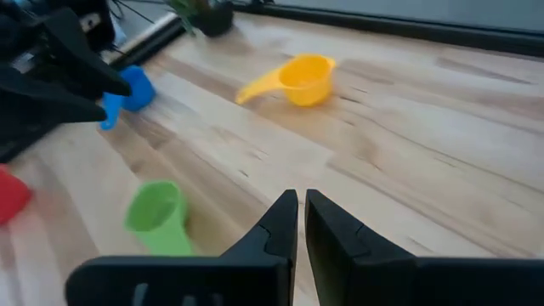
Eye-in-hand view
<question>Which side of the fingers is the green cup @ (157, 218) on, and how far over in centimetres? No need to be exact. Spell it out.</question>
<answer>left by fifteen centimetres</answer>
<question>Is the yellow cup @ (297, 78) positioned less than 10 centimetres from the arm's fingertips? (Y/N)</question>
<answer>N</answer>
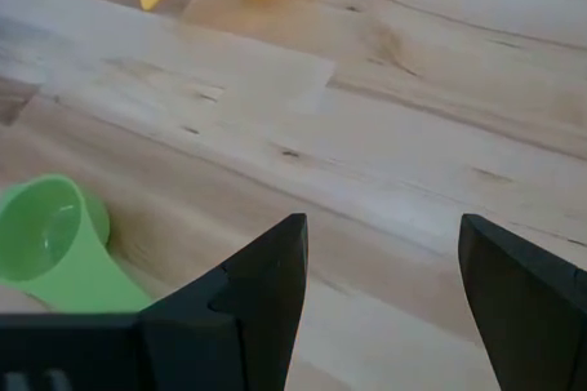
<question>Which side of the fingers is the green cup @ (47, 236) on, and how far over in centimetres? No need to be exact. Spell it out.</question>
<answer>left by twenty-one centimetres</answer>
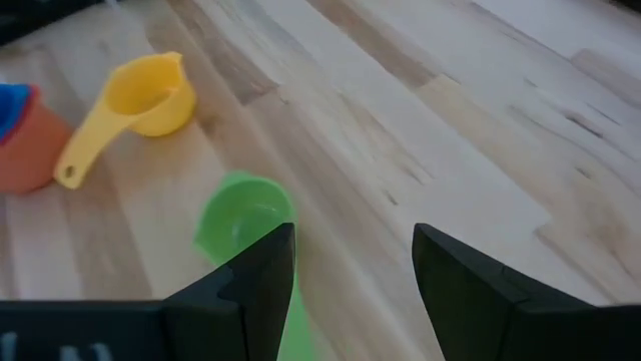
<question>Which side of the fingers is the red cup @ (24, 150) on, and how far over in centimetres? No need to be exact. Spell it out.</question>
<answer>left by twenty-five centimetres</answer>
